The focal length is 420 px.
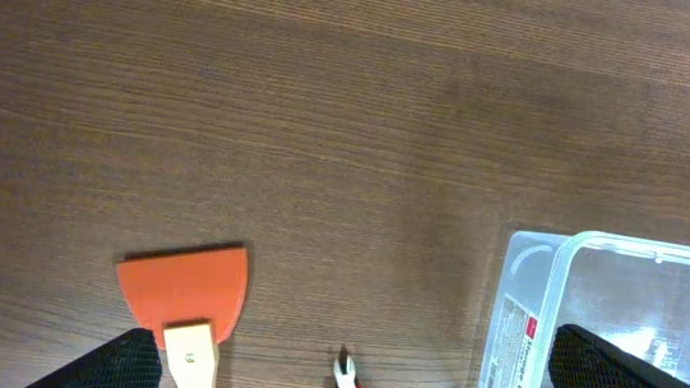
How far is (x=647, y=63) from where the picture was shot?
1.073 feet

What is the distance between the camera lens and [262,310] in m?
0.327

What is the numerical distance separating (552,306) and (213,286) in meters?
0.236

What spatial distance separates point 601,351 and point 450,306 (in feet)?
0.866

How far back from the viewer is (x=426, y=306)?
0.329 m

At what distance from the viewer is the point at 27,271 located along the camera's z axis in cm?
32.3

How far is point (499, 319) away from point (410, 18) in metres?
0.243

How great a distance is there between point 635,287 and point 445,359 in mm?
170

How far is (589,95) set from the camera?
32.7cm

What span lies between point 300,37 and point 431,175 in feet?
0.483

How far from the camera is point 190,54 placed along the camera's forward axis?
32.0cm

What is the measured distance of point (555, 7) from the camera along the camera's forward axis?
0.324m

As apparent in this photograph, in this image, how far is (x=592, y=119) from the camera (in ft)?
1.074

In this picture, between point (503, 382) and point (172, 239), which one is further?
point (172, 239)

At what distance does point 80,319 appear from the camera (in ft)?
1.064

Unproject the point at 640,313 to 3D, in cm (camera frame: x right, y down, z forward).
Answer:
(24.7, 10.0, 33.3)

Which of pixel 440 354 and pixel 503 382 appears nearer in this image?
pixel 503 382

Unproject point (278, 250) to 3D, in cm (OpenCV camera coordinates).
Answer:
(-5.2, 4.5, 32.6)

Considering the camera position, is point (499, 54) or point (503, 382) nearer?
point (503, 382)

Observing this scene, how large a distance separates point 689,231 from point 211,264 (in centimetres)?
39.0

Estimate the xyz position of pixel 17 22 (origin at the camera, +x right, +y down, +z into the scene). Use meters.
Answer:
(-0.245, -0.128, 0.318)
